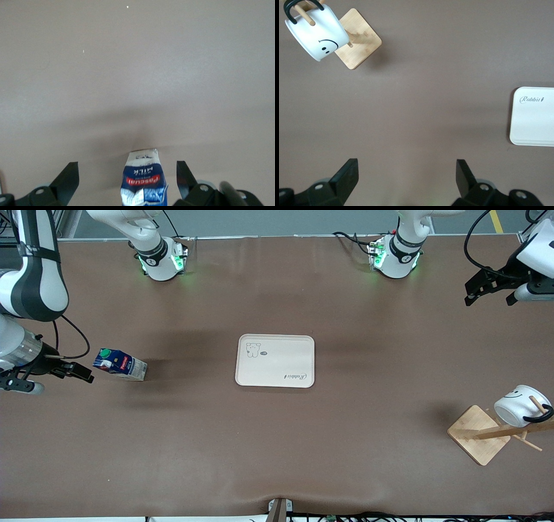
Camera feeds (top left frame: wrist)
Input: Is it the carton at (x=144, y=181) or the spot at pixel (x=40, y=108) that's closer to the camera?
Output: the carton at (x=144, y=181)
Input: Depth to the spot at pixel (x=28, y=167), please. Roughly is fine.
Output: 45cm
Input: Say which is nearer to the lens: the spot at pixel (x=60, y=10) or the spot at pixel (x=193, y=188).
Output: the spot at pixel (x=193, y=188)
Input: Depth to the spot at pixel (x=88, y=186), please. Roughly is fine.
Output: 45cm
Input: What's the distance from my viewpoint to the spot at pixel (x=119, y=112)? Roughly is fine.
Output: 43cm
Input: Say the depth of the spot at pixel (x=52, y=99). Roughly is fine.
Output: 44cm
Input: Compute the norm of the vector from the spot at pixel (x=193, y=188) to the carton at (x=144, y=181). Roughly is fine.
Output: 18cm
